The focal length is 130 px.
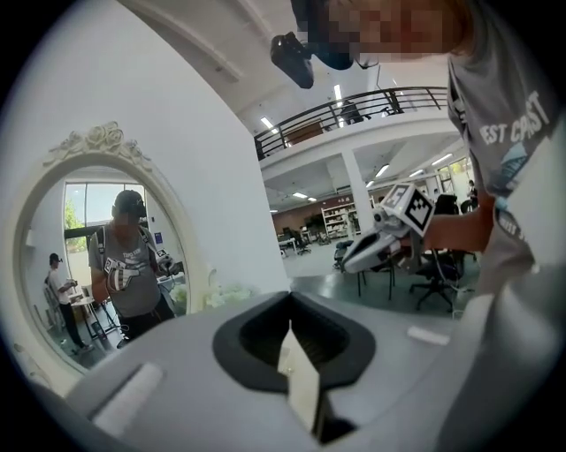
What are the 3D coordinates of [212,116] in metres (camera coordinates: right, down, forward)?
(-0.372, -0.573, 0.535)

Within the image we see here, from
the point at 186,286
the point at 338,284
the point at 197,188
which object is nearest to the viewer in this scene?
the point at 186,286

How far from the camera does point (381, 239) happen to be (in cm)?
20.2

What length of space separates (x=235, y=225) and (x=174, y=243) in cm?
28.9

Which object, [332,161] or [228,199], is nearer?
[228,199]

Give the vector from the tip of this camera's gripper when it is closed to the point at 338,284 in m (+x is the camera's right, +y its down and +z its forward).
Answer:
(0.979, 1.032, 2.092)

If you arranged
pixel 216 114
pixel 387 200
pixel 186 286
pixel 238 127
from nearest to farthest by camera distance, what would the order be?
pixel 387 200 < pixel 186 286 < pixel 216 114 < pixel 238 127

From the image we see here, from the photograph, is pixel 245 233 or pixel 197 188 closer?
pixel 197 188

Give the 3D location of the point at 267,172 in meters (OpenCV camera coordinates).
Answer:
(-0.356, -1.160, 2.818)

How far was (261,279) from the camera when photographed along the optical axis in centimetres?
68.4

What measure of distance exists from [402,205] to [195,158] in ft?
2.08

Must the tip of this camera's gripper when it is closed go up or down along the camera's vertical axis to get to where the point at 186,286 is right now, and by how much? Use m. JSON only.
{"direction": "down", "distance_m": 0.133}

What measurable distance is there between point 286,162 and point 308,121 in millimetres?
1123

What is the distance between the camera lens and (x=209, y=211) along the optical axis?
466mm

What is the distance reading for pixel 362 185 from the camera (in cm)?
209.7

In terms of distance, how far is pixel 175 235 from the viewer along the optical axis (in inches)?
13.05

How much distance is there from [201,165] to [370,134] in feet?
8.99

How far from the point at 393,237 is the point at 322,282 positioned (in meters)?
2.59

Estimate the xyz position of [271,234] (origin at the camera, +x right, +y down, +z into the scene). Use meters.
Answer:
(-0.088, 0.065, 0.919)

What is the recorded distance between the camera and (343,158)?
214.5 cm

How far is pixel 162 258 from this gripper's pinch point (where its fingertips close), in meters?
0.40

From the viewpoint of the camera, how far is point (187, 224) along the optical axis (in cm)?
36.8

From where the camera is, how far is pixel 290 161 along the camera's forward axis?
2.58 metres

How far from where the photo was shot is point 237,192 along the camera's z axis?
65.2 cm

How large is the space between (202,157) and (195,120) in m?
0.20

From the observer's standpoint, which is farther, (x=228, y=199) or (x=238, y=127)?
(x=238, y=127)

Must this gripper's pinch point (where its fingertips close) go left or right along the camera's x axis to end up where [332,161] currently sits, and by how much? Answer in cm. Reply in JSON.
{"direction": "right", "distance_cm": 98.4}
